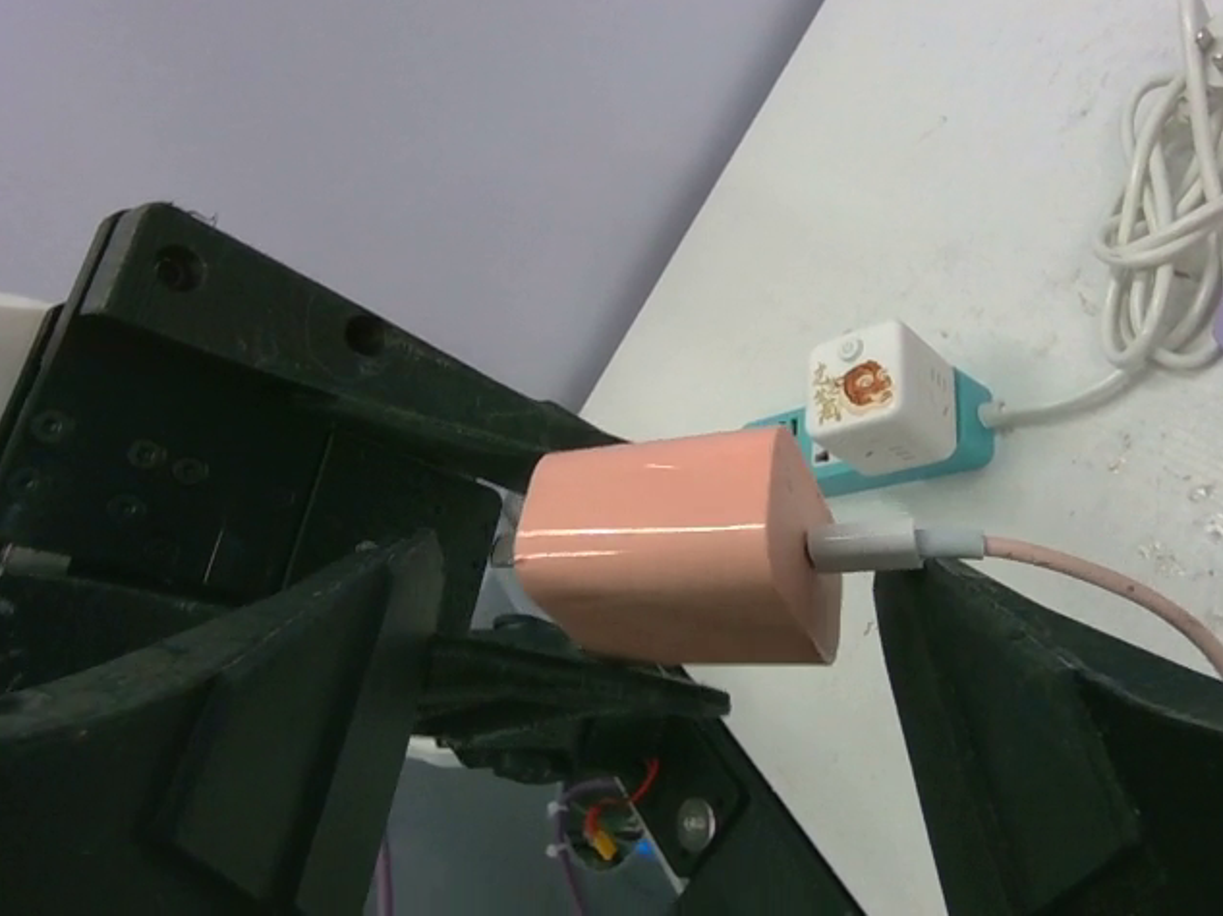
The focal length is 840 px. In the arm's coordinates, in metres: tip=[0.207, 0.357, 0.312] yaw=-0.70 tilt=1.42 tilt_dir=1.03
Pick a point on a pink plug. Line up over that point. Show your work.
Pink plug: at (663, 567)
Spot straight below the gripper: (1201, 734)
Error right in the image ≈ 0.021 m, ignoring height (the point only appears left of the landing spot because of the viewpoint)
Error up in the image ≈ -0.012 m, ignoring height (the point only appears above the landing spot because of the viewpoint)
Image right, in the arm's axes = (cos(yaw), sin(yaw)) = (cos(-0.70), sin(-0.70)) = (0.765, -0.644)
Image up, in the arm's axes = (-sin(yaw), cos(yaw)) = (0.644, 0.765)
Move = error right × image right + error up × image up = 0.021 × (0.765, -0.644) + (-0.012) × (0.644, 0.765) = (0.008, -0.023) m
New position = tip + move = (0.207, 0.357) + (0.008, -0.023) = (0.215, 0.334) m
Distance to move = √(0.008² + (-0.023)²) = 0.024 m
Lined up before the move (within 0.02 m)? 0.024 ≥ 0.02, so no
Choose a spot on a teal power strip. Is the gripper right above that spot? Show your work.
Teal power strip: at (976, 451)
Spot straight below the gripper: (1201, 734)
Error right in the image ≈ -0.065 m
Error up in the image ≈ 0.148 m
Image right, in the arm's axes = (cos(yaw), sin(yaw)) = (cos(-0.70), sin(-0.70)) = (0.765, -0.644)
Image up, in the arm's axes = (-sin(yaw), cos(yaw)) = (0.644, 0.765)
Move = error right × image right + error up × image up = -0.065 × (0.765, -0.644) + 0.148 × (0.644, 0.765) = (0.046, 0.155) m
New position = tip + move = (0.207, 0.357) + (0.046, 0.155) = (0.253, 0.512) m
Distance to move = √(0.046² + 0.155²) = 0.162 m
Lined up (within 0.02 m)? 0.162 ≥ 0.02, so no
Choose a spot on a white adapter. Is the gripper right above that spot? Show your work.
White adapter: at (880, 412)
Spot straight below the gripper: (1201, 734)
Error right in the image ≈ -0.074 m
Error up in the image ≈ 0.144 m
Image right, in the arm's axes = (cos(yaw), sin(yaw)) = (cos(-0.70), sin(-0.70)) = (0.765, -0.644)
Image up, in the arm's axes = (-sin(yaw), cos(yaw)) = (0.644, 0.765)
Move = error right × image right + error up × image up = -0.074 × (0.765, -0.644) + 0.144 × (0.644, 0.765) = (0.036, 0.158) m
New position = tip + move = (0.207, 0.357) + (0.036, 0.158) = (0.243, 0.515) m
Distance to move = √(0.036² + 0.158²) = 0.162 m
Lined up (within 0.02 m)? 0.162 ≥ 0.02, so no
